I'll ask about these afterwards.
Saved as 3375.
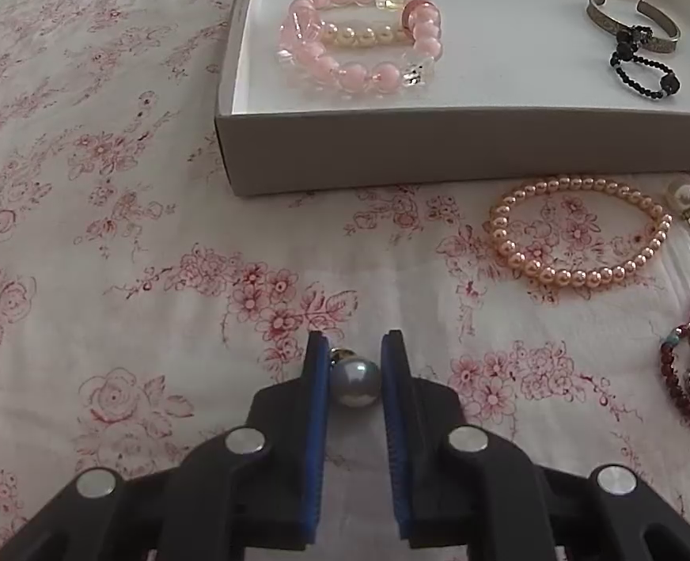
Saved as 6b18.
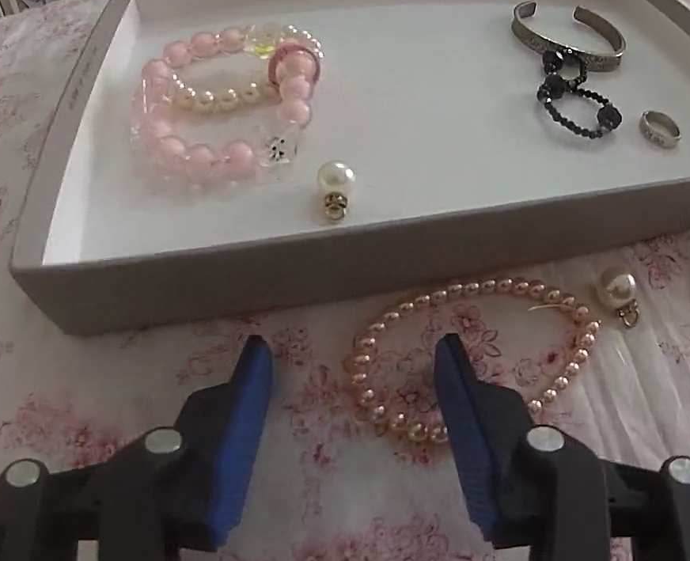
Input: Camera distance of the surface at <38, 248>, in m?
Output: Around 0.118 metres
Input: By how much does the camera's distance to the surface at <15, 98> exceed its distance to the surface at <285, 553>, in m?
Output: Around 0.102 metres
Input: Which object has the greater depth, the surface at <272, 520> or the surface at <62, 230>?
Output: The surface at <62, 230>
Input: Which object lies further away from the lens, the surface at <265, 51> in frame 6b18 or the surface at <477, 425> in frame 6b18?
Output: The surface at <265, 51> in frame 6b18
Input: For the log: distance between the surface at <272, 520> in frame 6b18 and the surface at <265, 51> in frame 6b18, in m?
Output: Around 0.178 metres
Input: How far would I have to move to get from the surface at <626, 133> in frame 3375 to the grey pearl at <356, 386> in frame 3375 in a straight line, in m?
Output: Around 0.128 metres
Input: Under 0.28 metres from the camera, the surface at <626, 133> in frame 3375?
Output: Yep
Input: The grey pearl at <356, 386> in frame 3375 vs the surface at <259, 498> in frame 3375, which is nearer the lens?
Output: The surface at <259, 498> in frame 3375
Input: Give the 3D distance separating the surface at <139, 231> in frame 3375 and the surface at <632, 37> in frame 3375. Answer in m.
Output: Around 0.278 metres
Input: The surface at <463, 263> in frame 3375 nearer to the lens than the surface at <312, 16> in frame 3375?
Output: Yep
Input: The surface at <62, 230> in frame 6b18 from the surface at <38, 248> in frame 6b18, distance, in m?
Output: Around 0.018 metres
